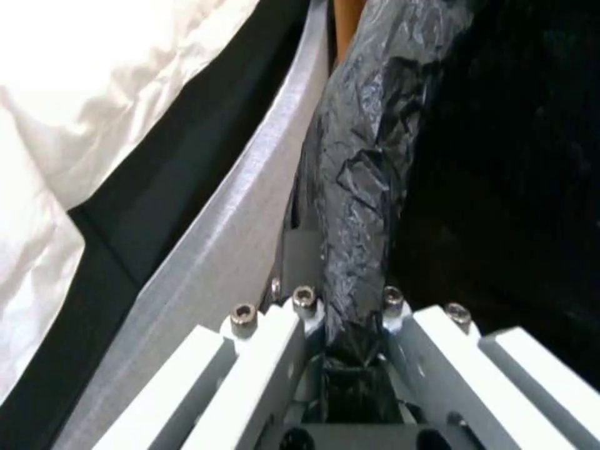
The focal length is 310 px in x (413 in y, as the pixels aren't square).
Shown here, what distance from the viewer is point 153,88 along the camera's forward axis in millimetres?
314

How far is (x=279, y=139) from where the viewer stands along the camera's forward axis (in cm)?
54.6

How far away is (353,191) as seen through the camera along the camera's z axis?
9.9 cm

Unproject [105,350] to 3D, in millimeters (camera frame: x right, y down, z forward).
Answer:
(-224, 108, 348)

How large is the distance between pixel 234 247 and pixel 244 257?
0.04 metres

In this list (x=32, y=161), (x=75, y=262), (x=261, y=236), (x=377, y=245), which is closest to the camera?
(x=377, y=245)

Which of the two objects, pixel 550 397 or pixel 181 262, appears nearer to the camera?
pixel 550 397

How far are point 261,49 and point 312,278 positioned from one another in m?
0.53

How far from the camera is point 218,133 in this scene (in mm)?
475

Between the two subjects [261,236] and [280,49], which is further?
[280,49]

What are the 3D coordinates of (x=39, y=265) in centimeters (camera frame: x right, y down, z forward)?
(-18.4, 2.2, 21.4)

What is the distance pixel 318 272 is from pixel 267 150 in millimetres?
436

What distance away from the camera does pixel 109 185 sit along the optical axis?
0.32 metres

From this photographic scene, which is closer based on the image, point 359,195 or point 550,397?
point 550,397

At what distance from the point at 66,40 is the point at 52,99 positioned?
34 millimetres

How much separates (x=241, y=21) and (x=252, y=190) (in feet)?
0.63

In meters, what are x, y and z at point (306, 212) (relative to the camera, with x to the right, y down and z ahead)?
(0.003, -0.004, 0.127)

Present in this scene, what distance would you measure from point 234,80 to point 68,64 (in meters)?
0.30

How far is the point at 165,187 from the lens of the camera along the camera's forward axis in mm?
395

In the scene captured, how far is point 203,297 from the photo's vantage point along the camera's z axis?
0.44m

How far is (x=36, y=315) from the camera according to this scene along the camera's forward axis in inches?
8.66

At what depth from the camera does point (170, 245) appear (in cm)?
42.3

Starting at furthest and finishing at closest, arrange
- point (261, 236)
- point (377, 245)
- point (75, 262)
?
1. point (261, 236)
2. point (75, 262)
3. point (377, 245)
